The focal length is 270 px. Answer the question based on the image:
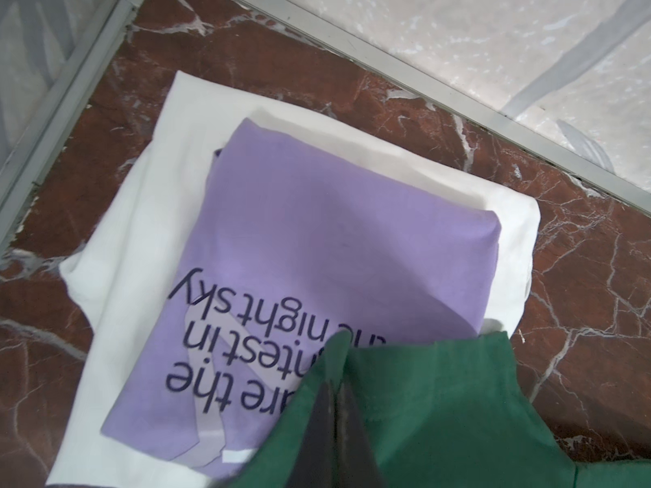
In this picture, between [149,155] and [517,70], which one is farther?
[517,70]

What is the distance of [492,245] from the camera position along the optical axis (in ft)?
0.592

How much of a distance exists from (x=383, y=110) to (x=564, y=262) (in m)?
0.217

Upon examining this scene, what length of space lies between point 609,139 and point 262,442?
1.273 ft

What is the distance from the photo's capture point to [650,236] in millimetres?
267

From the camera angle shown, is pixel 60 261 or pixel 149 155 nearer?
pixel 149 155

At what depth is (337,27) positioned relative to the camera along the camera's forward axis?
10.37 inches

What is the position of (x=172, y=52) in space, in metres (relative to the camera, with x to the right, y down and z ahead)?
(-0.122, -0.143, 0.222)

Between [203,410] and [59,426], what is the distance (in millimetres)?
123

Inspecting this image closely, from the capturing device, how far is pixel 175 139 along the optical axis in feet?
0.586

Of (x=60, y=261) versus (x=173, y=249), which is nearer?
(x=173, y=249)

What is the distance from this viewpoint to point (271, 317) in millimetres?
167

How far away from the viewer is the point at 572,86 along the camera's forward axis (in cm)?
23.0

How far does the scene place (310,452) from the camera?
6.5 centimetres

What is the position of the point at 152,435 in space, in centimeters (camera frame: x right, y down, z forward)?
(-8.8, 9.1, 14.3)

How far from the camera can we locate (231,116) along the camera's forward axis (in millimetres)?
189

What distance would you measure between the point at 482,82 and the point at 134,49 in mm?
305
